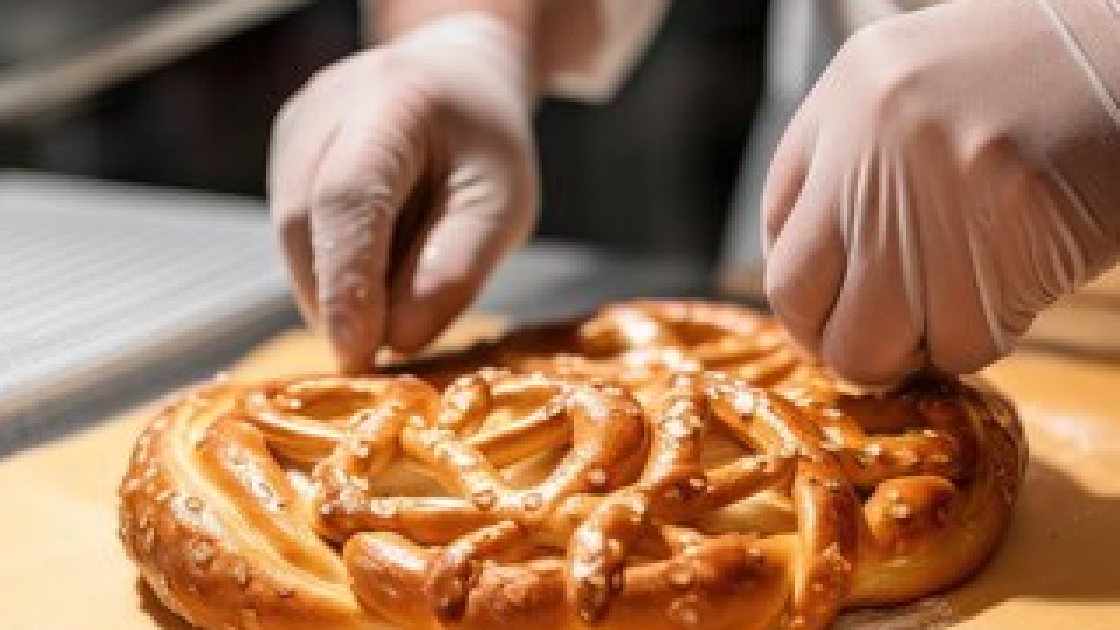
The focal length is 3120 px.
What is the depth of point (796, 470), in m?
0.874
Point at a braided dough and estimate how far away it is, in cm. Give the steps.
Pixel: (565, 498)
Edge pixels: (124, 526), (1020, 477)
Apparent size = √((1020 − 124)² + (526 − 477)²) = 897 px
True size ≈ 25.1 cm
Depth = focal length × true size ÷ apparent size = 3120 × 25.1 ÷ 897 = 87.3 cm
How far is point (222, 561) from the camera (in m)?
0.855
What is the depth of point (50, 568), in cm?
92.8
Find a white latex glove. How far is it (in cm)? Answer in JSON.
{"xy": [999, 162], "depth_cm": 87.5}
